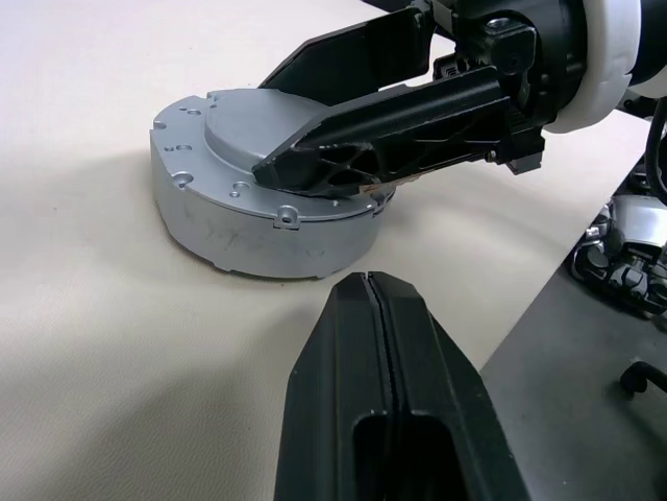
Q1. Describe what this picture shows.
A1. A black robotic gripper reaches over a round grey metal part on a pale tabletop, while another black gripper points in from the bottom edge.

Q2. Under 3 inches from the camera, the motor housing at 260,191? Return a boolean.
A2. false

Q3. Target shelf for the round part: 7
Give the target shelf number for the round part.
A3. 7

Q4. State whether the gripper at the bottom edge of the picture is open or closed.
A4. Closed

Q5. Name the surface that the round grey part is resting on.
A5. A pale tabletop

